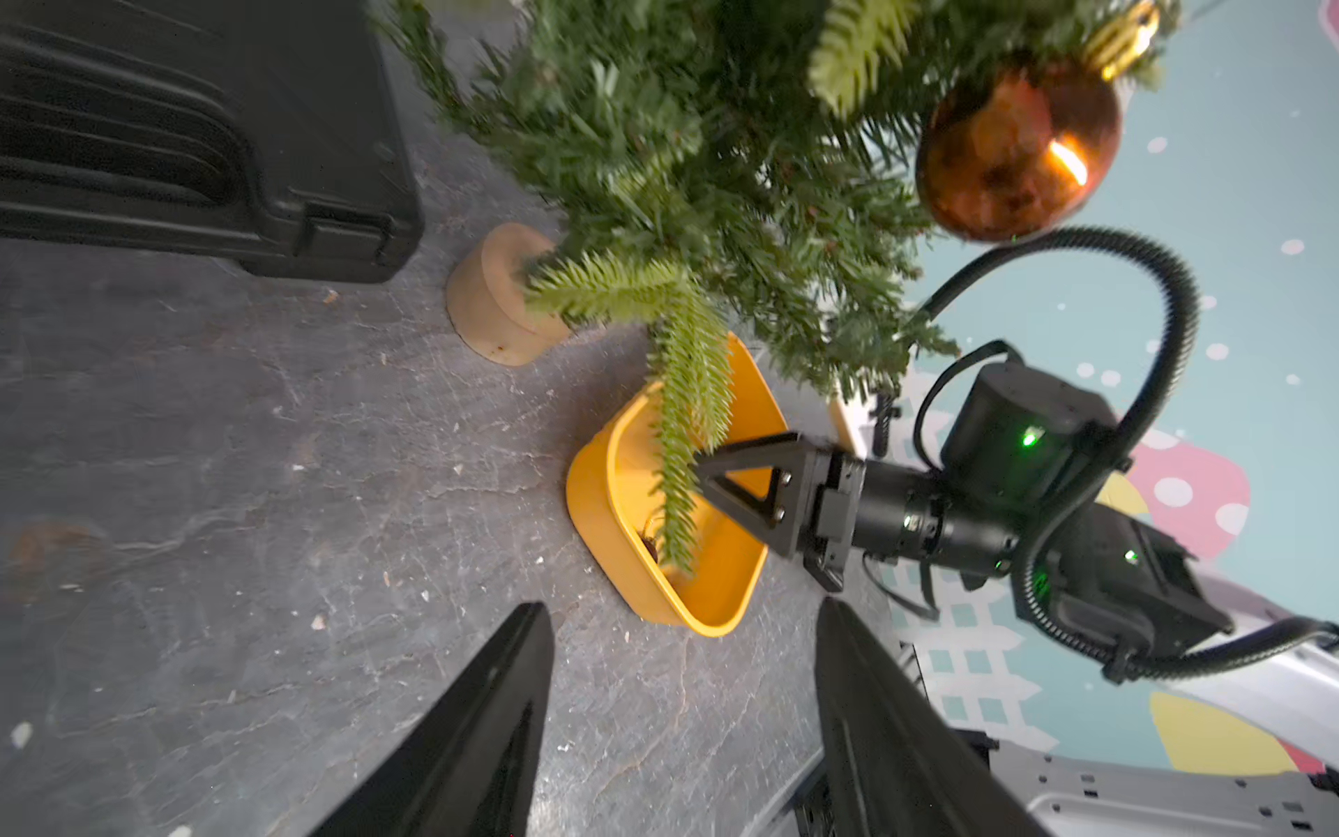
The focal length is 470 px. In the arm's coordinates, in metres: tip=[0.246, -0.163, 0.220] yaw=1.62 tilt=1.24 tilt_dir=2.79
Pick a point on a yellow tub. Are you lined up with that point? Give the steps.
Yellow tub: pixel (607, 480)
Spot straight below the gripper: (332, 707)
Offset right in the picture: about 0.091 m
Offset up in the picture: about 0.114 m
Picture right, in the arm's axes = (cos(yaw), sin(yaw)) = (cos(1.62), sin(1.62)) = (-0.049, 0.999)
Picture up, in the arm's axes = (-sin(yaw), cos(yaw)) = (-0.999, -0.049)
Move = offset right * picture right + offset up * picture up = 0.091 * (-0.049, 0.999) + 0.114 * (-0.999, -0.049) = (-0.118, 0.085) m
Target = tip + move = (0.246, -0.163) + (-0.118, 0.085) = (0.128, -0.078) m
Length of the move = sqrt((-0.118)^2 + 0.085^2) = 0.145 m
Lined up (within 0.02 m)? 0.145 >= 0.02, so no
